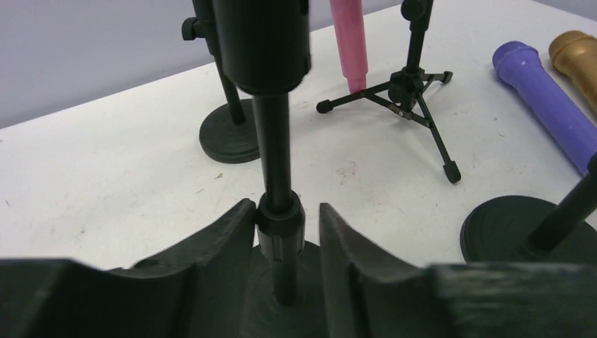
What forward advance puts the fingertips level with the stand at (409, 84)? Roughly is fine. -> 21 centimetres
Does the purple microphone at (521, 72) lie left or right of the jaws? -> right
How far is the pink microphone at (347, 48) from the end effector fingertips? Roughly is fine. -> 26 centimetres
What is the depth value of the purple microphone at (521, 72)? Roughly is fine. -> 38 centimetres
Where does the stand at (409, 84) sit, left or right, with respect to the gripper? -> right
